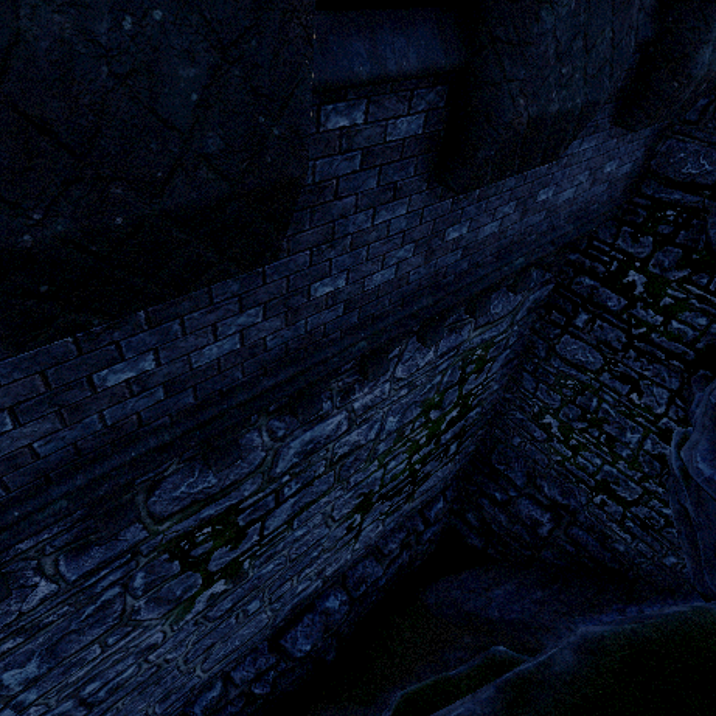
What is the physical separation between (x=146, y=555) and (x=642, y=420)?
8.05 m

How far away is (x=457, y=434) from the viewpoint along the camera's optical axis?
33.7ft

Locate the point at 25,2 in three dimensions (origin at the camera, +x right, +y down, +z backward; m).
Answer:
(-0.86, -0.92, -1.25)

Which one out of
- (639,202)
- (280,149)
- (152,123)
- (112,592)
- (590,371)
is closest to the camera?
(152,123)

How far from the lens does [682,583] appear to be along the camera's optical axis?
9.52 metres

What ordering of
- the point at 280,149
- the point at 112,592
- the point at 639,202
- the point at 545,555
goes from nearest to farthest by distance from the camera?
the point at 280,149 < the point at 112,592 < the point at 639,202 < the point at 545,555

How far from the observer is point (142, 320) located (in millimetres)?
2717

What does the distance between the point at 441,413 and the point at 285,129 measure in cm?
731

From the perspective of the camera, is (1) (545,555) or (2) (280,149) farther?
(1) (545,555)

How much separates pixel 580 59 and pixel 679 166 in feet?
15.3

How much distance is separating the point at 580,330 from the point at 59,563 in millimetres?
8319

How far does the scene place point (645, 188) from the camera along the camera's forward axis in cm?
719

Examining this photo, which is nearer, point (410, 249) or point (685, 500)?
point (410, 249)

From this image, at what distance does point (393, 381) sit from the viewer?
21.8ft

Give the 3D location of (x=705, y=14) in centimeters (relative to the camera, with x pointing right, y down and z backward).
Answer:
(317, -313, -449)

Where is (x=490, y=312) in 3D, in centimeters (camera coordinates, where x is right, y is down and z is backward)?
(201, -69, -759)

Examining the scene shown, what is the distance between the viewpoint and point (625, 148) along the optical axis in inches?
239

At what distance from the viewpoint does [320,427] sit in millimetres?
5996

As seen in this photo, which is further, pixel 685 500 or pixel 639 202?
pixel 639 202

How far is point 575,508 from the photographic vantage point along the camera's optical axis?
1069 centimetres

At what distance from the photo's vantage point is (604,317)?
8474 millimetres

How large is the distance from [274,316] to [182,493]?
7.83 ft

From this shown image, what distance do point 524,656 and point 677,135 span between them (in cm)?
838
